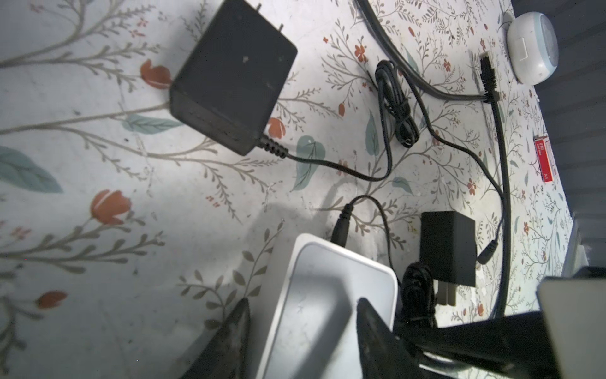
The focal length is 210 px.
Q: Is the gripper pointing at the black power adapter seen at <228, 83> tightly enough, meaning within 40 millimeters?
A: no
